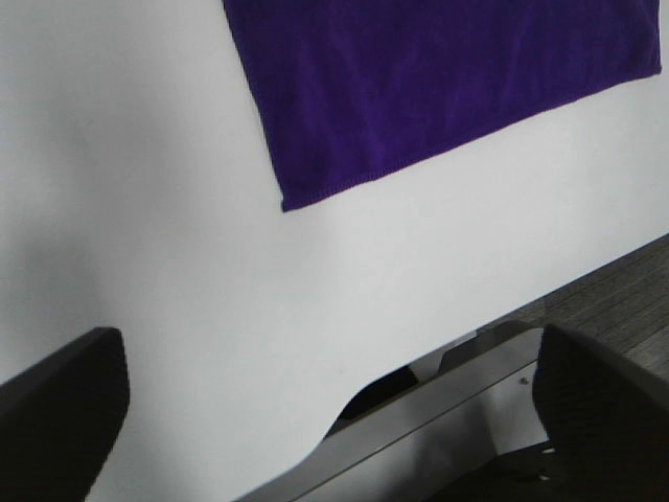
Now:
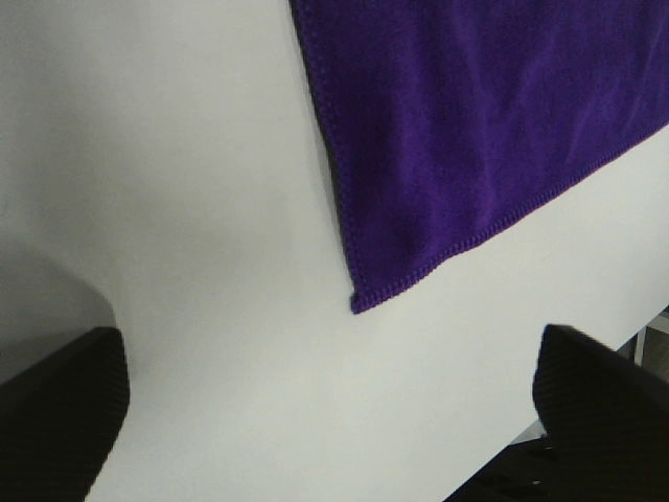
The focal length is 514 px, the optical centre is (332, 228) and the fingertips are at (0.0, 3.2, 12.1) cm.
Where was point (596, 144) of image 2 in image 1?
[472, 120]
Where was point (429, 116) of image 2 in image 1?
[323, 92]
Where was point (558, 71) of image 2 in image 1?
[425, 68]
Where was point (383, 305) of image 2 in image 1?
[304, 209]
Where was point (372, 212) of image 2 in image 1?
[288, 148]
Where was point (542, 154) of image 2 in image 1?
[421, 123]
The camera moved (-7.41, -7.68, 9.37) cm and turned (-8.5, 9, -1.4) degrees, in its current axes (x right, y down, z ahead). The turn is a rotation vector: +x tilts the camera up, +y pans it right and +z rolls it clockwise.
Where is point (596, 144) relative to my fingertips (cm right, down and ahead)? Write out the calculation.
Same point in image 1: (472, 120)
Lens distortion: small
With the camera's turn undone = (472, 120) rotated by (8.5, -9, 1.4) degrees = (396, 44)
Parallax in x = 396 − 596 = -200 px
Pixels from centre = 396 − 332 = 64 px
Depth = (focal length × move right − pixels from centre × move ahead) / parallax = (514 × (-7.41) − 64 × 9.37) / (-200) = (-3808.74 − 599.68) / (-200) = -4408.42 / (-200) = 22.0 cm
Right of the camera ≈ 11.1 cm
Down from the camera ≈ -3.5 cm
From the fingertips = (right, down, depth) − fingertips = (11.1, -3.5, 22.0) − (0.0, 3.2, 12.1) = (11.1, -6.7, 9.9) cm
Between the fingers? no
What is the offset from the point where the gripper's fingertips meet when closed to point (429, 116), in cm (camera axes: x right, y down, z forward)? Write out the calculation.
Same point in image 1: (323, 92)
Lens distortion: small
With the camera's turn undone = (323, 92) rotated by (8.5, -9, 1.4) degrees = (243, 2)
Parallax in x = 243 − 429 = -186 px
Pixels from centre = 243 − 332 = -89 px
Depth = (focal length × move right − pixels from centre × move ahead) / parallax = (514 × (-7.41) − (-89) × 9.37) / (-186) = (-3808.74 − (-833.93)) / (-186) = -2974.81 / (-186) = 16.0 cm
Right of the camera = (x − centre x) × depth / focal length = (429 − 332) × 16.0 / 514 = 3.0 cm
Down from the camera = (y − centre y) × depth / focal length = (116 − 228) × 16.0 / 514 = -3.5 cm
From the fingertips = (right, down, depth) − fingertips = (3.0, -3.5, 16.0) − (0.0, 3.2, 12.1) = (3.0, -6.7, 3.9) cm
Between the fingers? no
